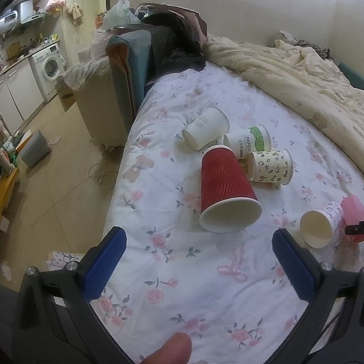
Query: camera to the floor at column 58, row 182 longer than camera to the cream quilt at column 323, row 84? Answer yes or no.
Result: yes
Query: Camera-wise, the red ribbed cup at column 225, row 187 or pixel column 303, row 158, which is closer?
Result: red ribbed cup at column 225, row 187
Query: distance from camera to pixel column 226, row 268 (cm)? Digits only.
Result: 22.0
Query: Check whether the distance from the camera to pixel column 103, row 262 is below 3.8 cm. Answer yes or no.
Result: no
Query: distance camera pixel column 135, row 299
[cm] Digits only.
Result: 17.9
Query: Determine the distance from the floor at column 58, row 182 to the cream quilt at column 323, row 84. [cm] Digits only.
Result: 164.8
Query: camera to pixel column 214, row 77 distance pls
[cm] Digits only.
Result: 57.2
Query: Tell me the distance from the viewpoint to pixel column 186, row 47. [cm] Digits only.
Result: 82.3
